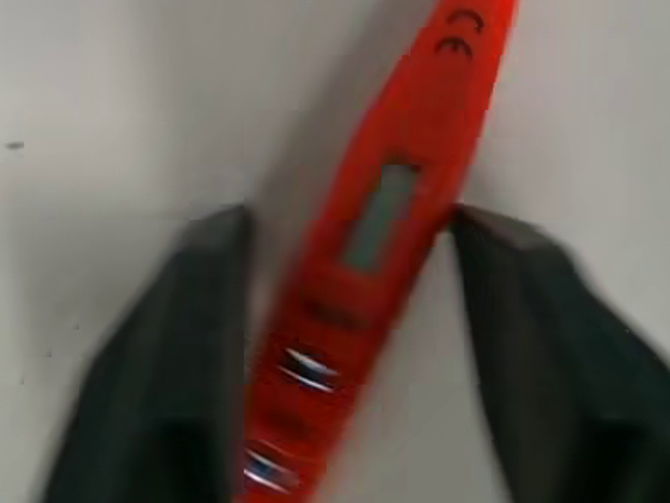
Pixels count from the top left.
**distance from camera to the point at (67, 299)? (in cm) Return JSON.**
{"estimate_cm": 9.7}

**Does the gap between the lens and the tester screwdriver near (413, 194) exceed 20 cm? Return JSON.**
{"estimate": false}

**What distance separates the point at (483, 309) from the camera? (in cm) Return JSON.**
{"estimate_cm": 9.7}

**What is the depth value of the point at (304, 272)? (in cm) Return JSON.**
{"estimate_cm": 9.7}

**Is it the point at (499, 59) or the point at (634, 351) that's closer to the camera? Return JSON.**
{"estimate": "point at (634, 351)"}

